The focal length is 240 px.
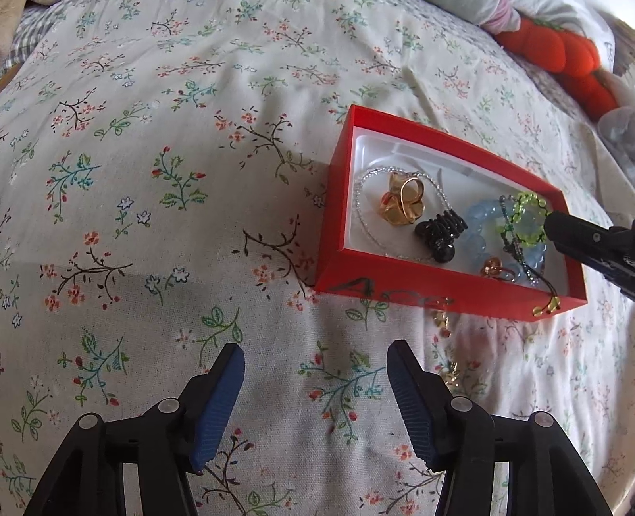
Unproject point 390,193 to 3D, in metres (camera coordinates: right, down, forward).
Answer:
(0.034, -0.035, 0.132)

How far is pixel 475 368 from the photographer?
0.17m

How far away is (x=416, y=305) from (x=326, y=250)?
0.235 feet

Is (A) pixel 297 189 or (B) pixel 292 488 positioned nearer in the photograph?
(B) pixel 292 488

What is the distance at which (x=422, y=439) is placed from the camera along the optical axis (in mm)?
71

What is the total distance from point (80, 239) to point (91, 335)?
0.192 feet

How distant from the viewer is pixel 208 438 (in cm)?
6.8

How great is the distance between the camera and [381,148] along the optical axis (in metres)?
0.16

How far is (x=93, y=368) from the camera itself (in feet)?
0.36

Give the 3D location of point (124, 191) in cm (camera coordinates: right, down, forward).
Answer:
(-12.0, -4.7, 14.7)

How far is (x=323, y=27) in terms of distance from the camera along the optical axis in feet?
0.89

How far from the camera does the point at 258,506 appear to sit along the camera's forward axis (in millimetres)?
108

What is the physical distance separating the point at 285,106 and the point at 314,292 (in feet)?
0.48

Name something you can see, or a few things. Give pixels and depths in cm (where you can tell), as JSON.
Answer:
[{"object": "gold flower ring", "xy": [403, 202]}, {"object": "gold chain", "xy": [453, 375]}, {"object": "orange plush toy", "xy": [572, 52]}, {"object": "silver chain", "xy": [363, 186]}, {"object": "blue bead bracelet", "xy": [482, 216]}, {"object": "red box", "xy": [436, 293], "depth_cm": 14.7}]

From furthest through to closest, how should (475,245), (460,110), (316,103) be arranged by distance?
(460,110)
(316,103)
(475,245)

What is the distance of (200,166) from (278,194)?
0.05 metres

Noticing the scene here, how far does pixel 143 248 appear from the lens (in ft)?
0.46

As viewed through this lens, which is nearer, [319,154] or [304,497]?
[304,497]
